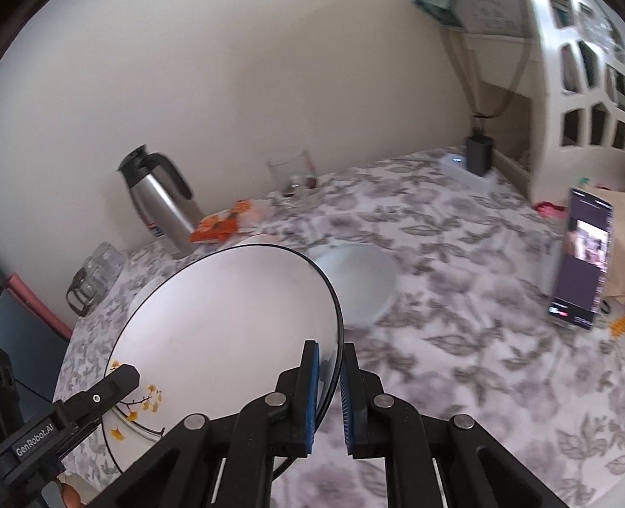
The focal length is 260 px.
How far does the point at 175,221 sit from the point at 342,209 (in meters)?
0.362

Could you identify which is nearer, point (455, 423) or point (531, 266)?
point (455, 423)

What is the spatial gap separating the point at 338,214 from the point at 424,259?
0.184m

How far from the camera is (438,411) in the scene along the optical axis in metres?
0.204

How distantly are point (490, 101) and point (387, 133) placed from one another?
280mm

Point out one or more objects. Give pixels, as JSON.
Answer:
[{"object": "phone", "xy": [583, 256]}, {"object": "white shelf", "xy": [585, 77]}]

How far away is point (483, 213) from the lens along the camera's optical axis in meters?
0.358

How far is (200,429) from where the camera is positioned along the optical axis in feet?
0.193

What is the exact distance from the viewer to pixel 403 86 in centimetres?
47.5

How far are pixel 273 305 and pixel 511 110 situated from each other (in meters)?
0.710

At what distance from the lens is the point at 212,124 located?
1.748 feet

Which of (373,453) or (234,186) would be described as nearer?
(373,453)

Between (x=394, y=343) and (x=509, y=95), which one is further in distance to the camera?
(x=509, y=95)

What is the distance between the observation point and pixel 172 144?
1.807ft

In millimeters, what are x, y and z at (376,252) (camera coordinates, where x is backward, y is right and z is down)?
(-312, 77, -3)

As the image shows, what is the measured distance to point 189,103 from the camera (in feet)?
1.609

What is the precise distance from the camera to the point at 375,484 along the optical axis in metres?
0.171

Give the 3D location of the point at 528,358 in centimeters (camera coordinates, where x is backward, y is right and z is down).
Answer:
(-19.5, 23.4, 10.6)
